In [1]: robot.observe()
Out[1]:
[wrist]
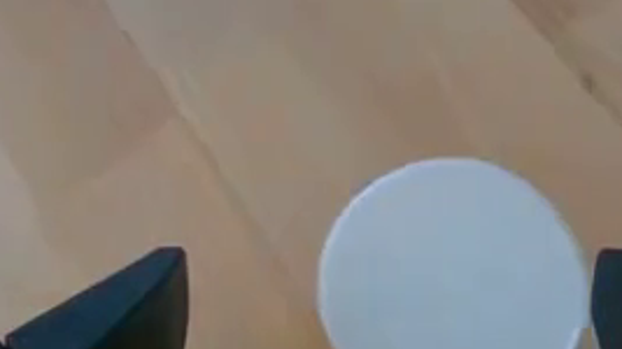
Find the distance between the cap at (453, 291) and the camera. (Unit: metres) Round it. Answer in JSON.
{"result_m": 0.13}
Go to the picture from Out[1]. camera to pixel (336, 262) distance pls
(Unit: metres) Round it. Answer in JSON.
{"result_m": 0.14}
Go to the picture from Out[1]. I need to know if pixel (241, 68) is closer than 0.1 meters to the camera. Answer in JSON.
{"result": false}
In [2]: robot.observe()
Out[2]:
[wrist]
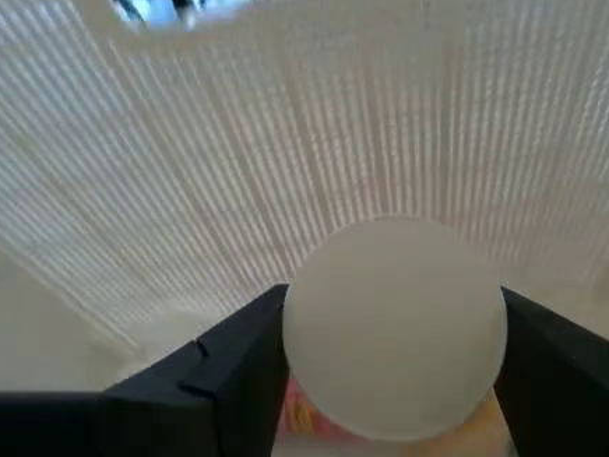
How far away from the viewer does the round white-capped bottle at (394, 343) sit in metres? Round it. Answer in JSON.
{"result_m": 0.09}
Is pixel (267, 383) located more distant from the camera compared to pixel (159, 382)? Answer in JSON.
{"result": true}
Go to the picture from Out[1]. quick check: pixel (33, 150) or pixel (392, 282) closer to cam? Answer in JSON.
{"result": "pixel (392, 282)"}
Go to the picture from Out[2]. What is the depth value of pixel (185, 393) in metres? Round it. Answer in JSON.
{"result_m": 0.06}
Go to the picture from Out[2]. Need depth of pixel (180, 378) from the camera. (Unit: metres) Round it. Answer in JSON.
{"result_m": 0.07}
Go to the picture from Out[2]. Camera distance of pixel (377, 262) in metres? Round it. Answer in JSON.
{"result_m": 0.09}
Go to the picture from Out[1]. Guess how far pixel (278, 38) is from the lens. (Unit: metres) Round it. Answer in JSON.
{"result_m": 0.22}
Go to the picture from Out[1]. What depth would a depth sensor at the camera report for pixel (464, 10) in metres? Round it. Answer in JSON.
{"result_m": 0.22}
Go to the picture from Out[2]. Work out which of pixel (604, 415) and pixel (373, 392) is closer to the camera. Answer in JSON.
{"result": "pixel (604, 415)"}
